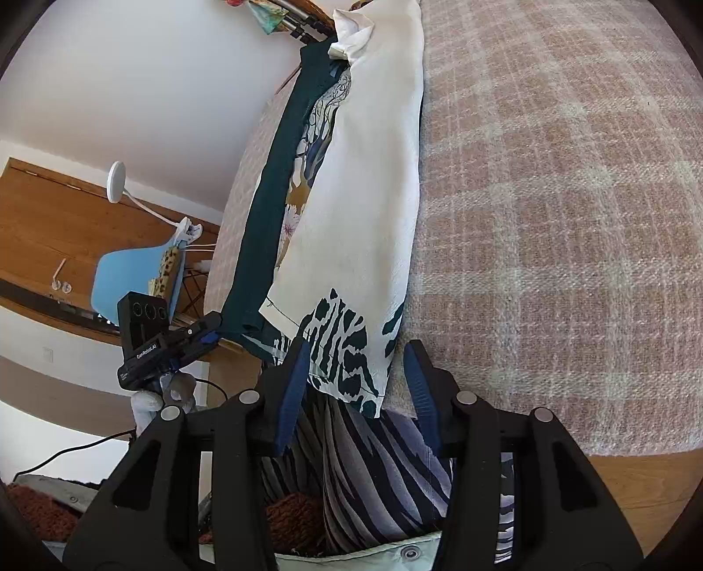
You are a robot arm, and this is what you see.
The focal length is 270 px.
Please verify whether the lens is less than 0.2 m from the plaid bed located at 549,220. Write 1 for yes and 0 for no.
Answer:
1
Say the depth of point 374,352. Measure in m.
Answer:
Point 374,352 sits about 0.132 m away.
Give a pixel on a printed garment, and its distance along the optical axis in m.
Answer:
352,211, 0.168 m
